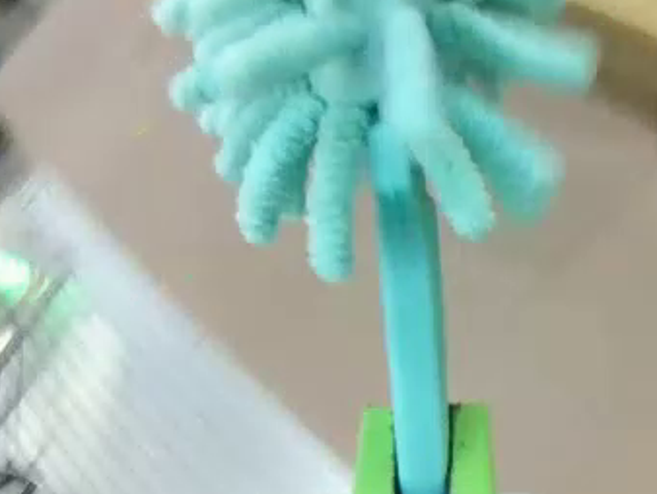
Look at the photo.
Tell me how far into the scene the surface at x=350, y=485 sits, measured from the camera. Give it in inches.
The depth of the surface at x=350, y=485 is 29.3in.

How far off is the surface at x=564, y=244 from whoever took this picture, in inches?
Seen from the camera, the surface at x=564, y=244 lies at a depth of 24.4in.

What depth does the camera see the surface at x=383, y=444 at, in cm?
The surface at x=383, y=444 has a depth from the camera of 12.6cm.

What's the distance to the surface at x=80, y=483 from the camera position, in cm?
Along the camera's viewing axis, the surface at x=80, y=483 is 89.1cm out.

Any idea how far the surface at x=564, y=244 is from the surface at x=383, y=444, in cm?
The distance of the surface at x=564, y=244 from the surface at x=383, y=444 is about 53.7cm.

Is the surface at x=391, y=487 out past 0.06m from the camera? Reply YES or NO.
YES.

